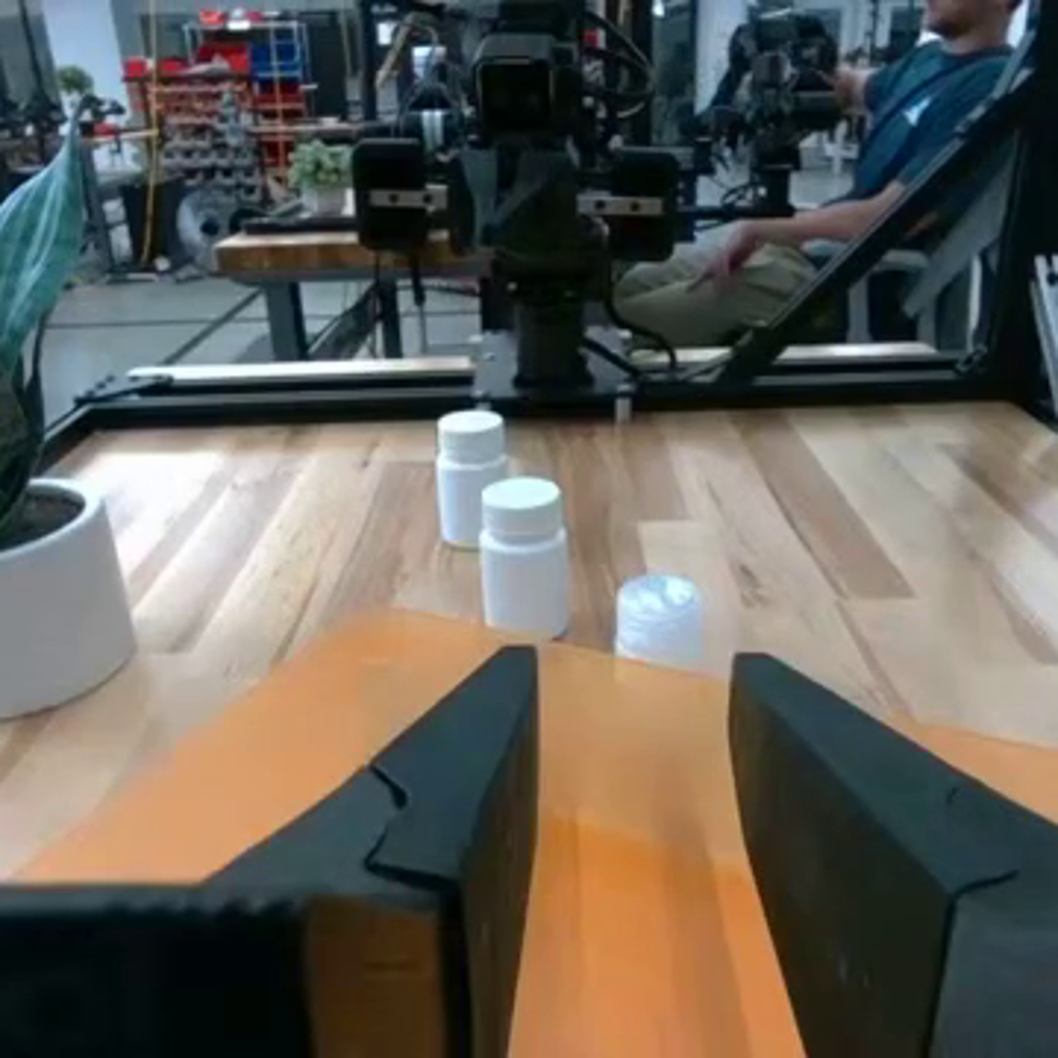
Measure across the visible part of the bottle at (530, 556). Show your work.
Real size ≈ 3.8 cm
Edges: (483, 556), (565, 556)
Size in the image = 565 − 483 = 82 px
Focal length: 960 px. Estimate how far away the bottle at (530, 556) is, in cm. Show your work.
Depth = focal length × real size ÷ size in the image = 960 × 3.8 ÷ 82 = 44.5 cm
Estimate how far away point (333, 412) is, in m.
0.765
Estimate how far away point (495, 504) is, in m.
0.432
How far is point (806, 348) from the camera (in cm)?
84.7
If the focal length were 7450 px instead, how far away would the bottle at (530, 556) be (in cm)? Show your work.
Depth = focal length × real size ÷ size in the image = 7450 × 3.8 ÷ 82 = 345.2 cm
